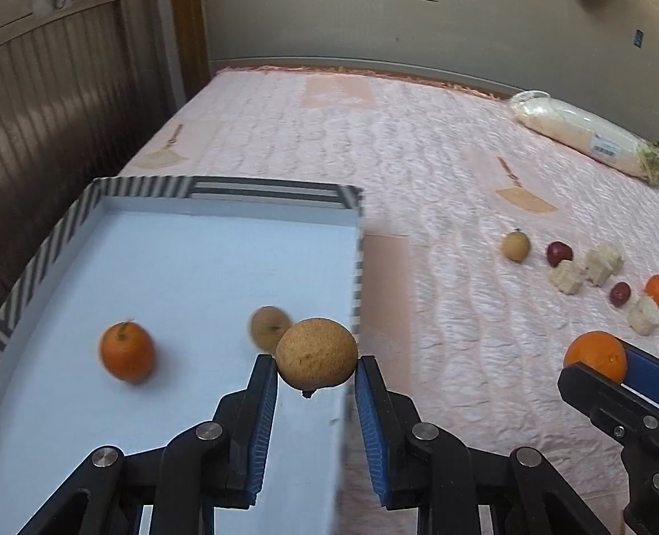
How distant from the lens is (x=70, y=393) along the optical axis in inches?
6.11

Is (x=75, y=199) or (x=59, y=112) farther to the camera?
(x=75, y=199)

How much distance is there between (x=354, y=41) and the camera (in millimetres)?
623

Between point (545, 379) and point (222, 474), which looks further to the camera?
point (545, 379)

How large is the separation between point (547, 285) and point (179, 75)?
717 millimetres

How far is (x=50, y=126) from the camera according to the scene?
1.041 feet

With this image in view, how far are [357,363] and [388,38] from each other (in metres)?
0.72

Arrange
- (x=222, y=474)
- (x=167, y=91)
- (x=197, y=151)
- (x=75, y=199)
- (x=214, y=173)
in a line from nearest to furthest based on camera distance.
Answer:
(x=222, y=474) < (x=214, y=173) < (x=197, y=151) < (x=75, y=199) < (x=167, y=91)

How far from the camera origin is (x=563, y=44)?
1.745 feet

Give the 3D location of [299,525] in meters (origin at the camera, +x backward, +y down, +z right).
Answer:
(-0.127, 0.117, -0.012)

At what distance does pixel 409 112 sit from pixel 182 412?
0.44 meters

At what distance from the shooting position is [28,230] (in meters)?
0.31

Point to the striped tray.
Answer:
(7,322)

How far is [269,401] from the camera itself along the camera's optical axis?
9.6 cm

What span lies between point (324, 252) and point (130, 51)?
0.53 metres

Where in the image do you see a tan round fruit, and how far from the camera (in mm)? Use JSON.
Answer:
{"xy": [317, 353], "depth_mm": 109}

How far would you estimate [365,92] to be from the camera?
1.539 feet

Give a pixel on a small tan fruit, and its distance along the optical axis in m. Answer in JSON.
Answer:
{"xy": [266, 323], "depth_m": 0.174}

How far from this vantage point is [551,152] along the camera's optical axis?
1.329 ft

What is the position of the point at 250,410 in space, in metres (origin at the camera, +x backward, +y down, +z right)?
(-0.086, 0.038, -0.021)
